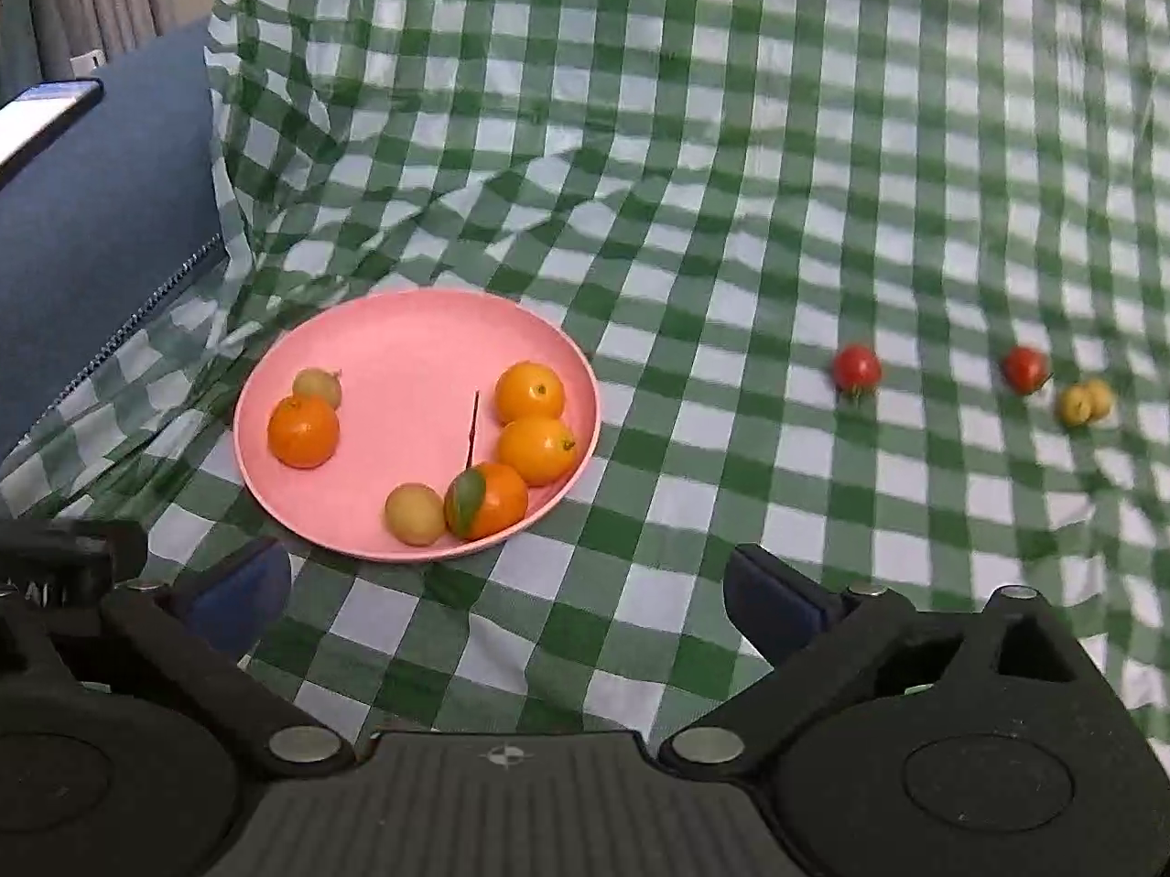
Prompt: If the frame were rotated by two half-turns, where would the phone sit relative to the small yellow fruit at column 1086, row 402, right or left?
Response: Left

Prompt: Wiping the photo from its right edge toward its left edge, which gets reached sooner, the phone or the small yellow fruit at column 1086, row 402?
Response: The small yellow fruit

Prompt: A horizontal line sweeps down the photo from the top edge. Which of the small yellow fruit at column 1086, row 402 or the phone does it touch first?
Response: The phone

